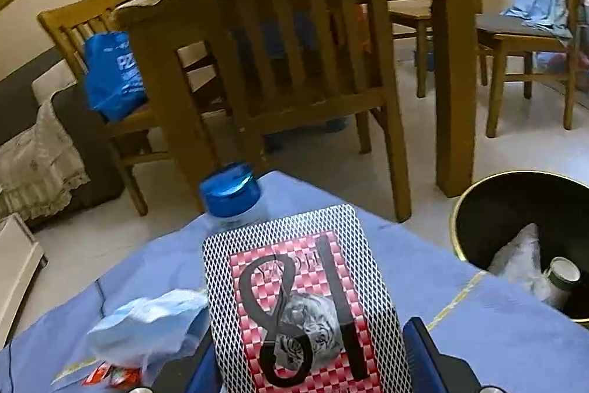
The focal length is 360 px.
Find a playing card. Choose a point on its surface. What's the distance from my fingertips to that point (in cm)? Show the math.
Where the fingertips would meet: at (313, 331), depth ≈ 13.1 cm
Playing card: at (309, 347), depth ≈ 10.0 cm
Ahead = object depth - fingertip depth = 10.0 - 13.1 = -3.1 cm
Right of the fingertips ≈ -0.1 cm
Down from the fingertips ≈ -0.3 cm
Distance = √(ahead² + right² + down²) = √((-3.1)² + (-0.1)² + (-0.3)²) = 3.1 cm
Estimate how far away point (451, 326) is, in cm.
25.4
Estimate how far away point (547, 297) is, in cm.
43.4
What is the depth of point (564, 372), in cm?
19.7
